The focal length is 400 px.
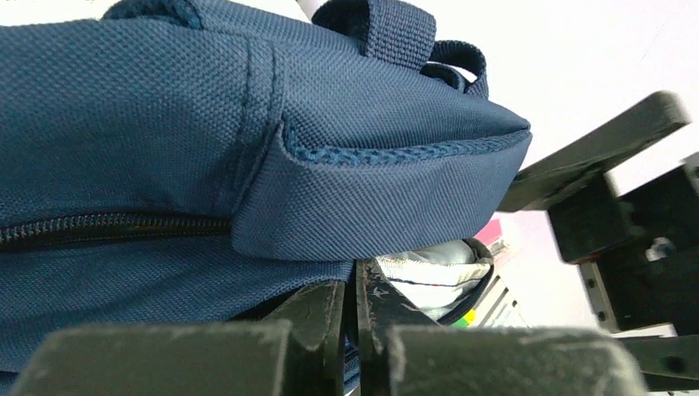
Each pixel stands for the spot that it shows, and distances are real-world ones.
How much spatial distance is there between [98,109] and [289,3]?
85.6 cm

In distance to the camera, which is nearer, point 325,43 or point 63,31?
point 63,31

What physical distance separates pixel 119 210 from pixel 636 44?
0.681 m

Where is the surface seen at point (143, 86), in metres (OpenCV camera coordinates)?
(-0.041, -0.022, 0.081)

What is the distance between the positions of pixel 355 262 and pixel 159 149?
0.062 meters

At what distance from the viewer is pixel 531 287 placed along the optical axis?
0.764 meters

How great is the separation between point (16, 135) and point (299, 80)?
5.9cm

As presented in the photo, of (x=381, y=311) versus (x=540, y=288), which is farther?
(x=540, y=288)

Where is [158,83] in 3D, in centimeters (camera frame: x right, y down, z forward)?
(-3.9, -2.3, 8.1)

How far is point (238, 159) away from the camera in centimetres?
9.3

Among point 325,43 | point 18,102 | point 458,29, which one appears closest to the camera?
point 18,102

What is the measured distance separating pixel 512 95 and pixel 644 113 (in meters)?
0.509

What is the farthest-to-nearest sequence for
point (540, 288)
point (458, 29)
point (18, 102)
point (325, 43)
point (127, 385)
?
point (540, 288) > point (458, 29) > point (325, 43) > point (18, 102) > point (127, 385)

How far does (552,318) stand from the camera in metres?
0.752

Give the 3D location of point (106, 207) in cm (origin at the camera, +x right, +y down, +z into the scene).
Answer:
(-6.1, 0.2, 10.0)

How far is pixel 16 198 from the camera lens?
9.3 centimetres

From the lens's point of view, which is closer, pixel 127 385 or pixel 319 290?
pixel 127 385

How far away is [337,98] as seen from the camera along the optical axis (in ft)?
0.321

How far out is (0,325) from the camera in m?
0.101

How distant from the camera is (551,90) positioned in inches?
25.07

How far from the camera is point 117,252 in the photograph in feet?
0.352

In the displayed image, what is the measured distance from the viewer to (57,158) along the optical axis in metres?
0.088

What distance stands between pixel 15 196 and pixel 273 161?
6.1 cm
